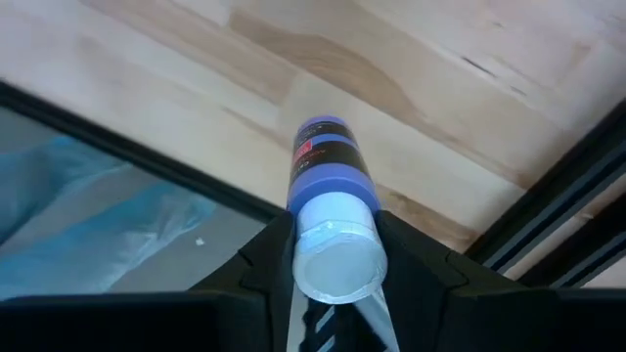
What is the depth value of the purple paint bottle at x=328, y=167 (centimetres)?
Roughly 10.7cm.
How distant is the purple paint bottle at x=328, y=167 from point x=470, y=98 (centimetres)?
Roughly 12.3cm.
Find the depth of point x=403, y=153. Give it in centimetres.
Roughly 20.4cm.
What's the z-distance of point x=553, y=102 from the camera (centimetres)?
Roughly 17.9cm.
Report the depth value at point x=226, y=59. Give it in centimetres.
Roughly 18.5cm.
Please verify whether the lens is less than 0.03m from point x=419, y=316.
No.
